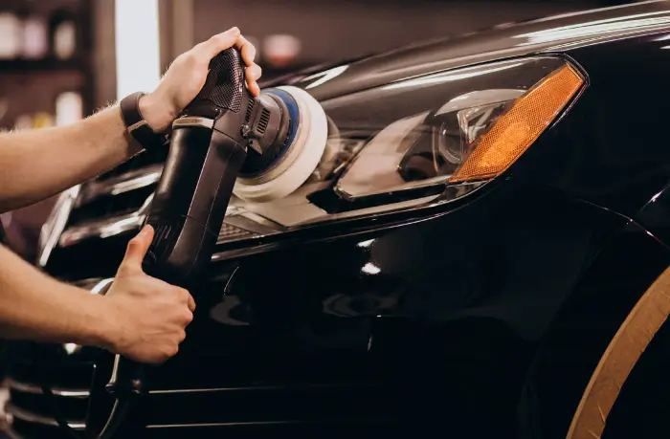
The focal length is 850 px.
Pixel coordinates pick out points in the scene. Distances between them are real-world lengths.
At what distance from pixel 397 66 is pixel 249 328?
537 millimetres

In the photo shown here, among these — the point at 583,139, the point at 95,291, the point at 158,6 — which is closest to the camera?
the point at 583,139

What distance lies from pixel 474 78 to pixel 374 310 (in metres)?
0.39

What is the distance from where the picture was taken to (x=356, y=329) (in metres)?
1.11

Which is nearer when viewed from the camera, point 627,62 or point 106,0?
point 627,62

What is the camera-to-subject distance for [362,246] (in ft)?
3.67

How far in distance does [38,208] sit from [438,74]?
394cm

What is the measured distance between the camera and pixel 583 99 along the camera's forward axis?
1.11 metres

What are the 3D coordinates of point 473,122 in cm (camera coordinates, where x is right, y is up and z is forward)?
(19, 14, 118)

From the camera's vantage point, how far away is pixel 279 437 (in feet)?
3.84

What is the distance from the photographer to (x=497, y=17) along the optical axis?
518 cm

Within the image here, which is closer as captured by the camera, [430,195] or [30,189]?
[430,195]

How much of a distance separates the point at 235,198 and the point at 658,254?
638 mm

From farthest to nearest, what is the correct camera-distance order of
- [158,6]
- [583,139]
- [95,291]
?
[158,6]
[95,291]
[583,139]

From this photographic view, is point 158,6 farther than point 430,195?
Yes

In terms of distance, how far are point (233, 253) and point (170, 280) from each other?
0.47 feet

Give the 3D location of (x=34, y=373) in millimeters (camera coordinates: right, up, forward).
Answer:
(-569, -292, 1604)

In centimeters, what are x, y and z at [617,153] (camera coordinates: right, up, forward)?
(36, 8, 107)

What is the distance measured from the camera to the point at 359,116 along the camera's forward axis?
52.5 inches

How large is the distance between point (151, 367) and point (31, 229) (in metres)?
3.64

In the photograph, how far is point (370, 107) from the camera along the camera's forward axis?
134cm

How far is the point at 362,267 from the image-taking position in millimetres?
1105

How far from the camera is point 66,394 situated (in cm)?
146
